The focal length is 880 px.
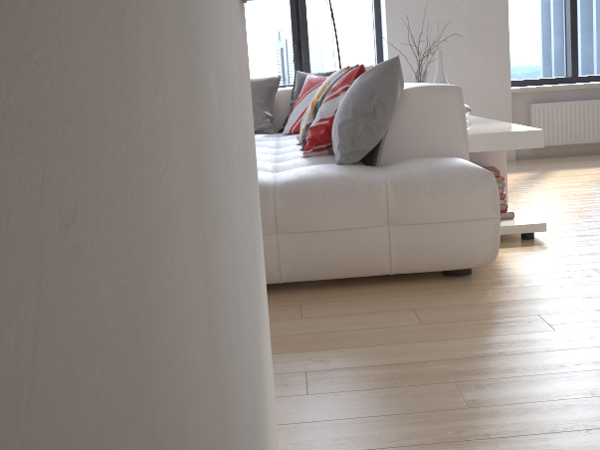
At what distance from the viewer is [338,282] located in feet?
11.2

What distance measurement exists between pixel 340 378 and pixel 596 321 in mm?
869

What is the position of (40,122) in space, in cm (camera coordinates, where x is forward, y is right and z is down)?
(20, -6, -2)

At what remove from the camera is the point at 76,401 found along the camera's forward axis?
0.70 feet

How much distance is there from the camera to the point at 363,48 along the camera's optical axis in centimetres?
751

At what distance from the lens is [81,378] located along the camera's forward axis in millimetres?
219

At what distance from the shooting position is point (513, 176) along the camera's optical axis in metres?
6.23

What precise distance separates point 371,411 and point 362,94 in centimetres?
172

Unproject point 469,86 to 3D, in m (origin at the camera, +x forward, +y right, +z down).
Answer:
(7.11, 1.38, -1.13)

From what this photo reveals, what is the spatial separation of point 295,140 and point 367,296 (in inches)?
80.4

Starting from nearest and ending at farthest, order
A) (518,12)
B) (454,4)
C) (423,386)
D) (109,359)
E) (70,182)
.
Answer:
1. (70,182)
2. (109,359)
3. (423,386)
4. (454,4)
5. (518,12)

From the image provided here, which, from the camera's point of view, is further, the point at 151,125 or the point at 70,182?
the point at 151,125

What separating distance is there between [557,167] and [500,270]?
11.2 feet

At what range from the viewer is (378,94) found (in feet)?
11.4

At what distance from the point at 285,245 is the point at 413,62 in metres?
4.19

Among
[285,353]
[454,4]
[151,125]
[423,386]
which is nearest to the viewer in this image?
[151,125]

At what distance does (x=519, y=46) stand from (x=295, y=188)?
4.91m

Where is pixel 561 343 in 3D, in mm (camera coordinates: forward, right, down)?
(2469, 743, 338)

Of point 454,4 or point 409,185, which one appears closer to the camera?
point 409,185

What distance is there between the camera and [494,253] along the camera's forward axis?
326 centimetres

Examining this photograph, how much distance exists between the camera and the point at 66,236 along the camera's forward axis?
0.21 m

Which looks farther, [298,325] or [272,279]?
[272,279]

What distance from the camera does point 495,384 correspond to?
220 cm
